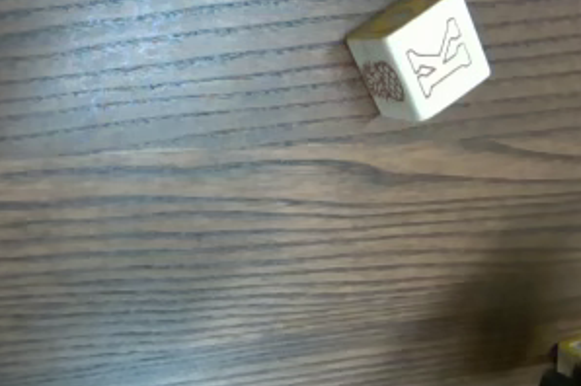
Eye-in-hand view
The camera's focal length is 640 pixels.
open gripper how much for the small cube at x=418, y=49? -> 0.039m
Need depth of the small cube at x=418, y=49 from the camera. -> 0.194m
